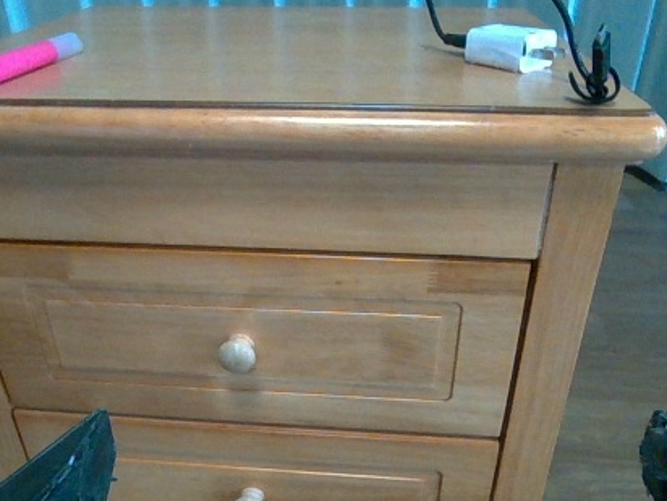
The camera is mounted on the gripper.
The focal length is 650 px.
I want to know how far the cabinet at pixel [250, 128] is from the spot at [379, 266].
11.4 cm
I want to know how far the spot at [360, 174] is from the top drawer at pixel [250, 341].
14.0 cm
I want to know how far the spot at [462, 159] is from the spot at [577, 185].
6.6 cm
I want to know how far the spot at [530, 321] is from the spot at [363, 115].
16.8 cm
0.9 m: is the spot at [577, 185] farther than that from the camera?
no
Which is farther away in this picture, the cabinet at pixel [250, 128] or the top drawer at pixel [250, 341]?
the top drawer
